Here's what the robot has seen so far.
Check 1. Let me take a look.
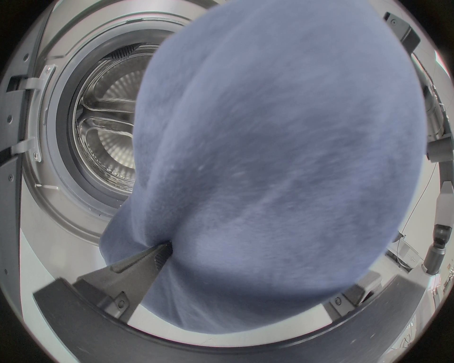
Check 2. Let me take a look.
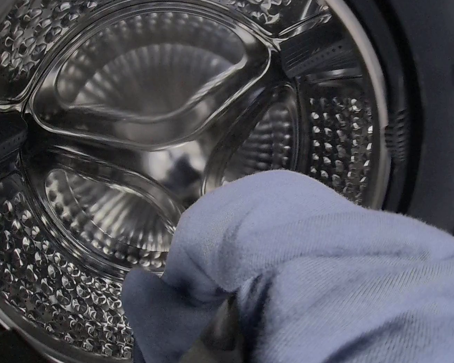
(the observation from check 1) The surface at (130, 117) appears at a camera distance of 30.6 centimeters.
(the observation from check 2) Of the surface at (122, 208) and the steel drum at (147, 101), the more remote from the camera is the surface at (122, 208).
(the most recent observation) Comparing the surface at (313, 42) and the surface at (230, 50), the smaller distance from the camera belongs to the surface at (313, 42).
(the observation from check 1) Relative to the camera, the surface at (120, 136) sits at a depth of 31.8 centimeters.
